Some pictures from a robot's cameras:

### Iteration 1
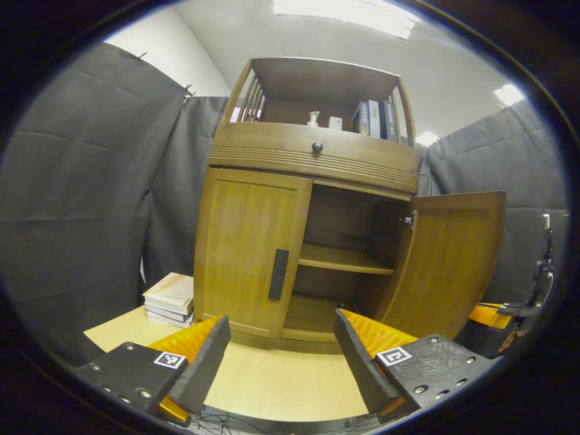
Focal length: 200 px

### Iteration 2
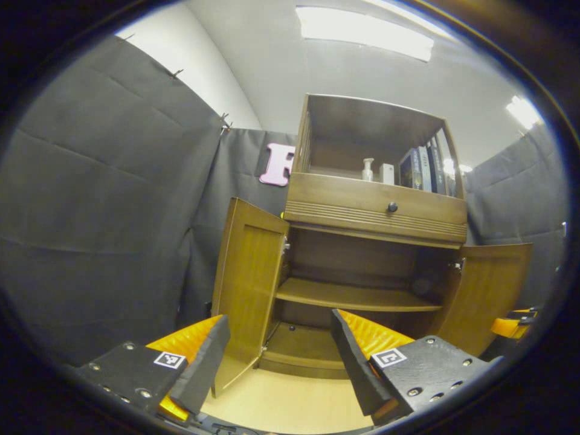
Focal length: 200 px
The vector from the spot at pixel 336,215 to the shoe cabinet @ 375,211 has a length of 11 cm.
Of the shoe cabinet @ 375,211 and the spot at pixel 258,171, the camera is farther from the spot at pixel 258,171.
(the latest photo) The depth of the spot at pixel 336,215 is 50 cm.
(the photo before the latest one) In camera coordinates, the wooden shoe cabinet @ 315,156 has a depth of 46 cm.
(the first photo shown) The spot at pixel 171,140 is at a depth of 96 cm.
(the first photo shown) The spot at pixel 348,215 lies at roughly 83 cm from the camera.
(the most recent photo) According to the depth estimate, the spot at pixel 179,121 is 82 cm from the camera.
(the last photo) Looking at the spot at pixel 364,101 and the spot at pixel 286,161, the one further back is the spot at pixel 286,161.
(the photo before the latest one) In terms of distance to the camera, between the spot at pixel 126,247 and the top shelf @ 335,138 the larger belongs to the spot at pixel 126,247.
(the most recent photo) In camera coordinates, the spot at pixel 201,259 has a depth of 99 cm.
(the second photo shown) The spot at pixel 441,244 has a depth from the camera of 44 cm.
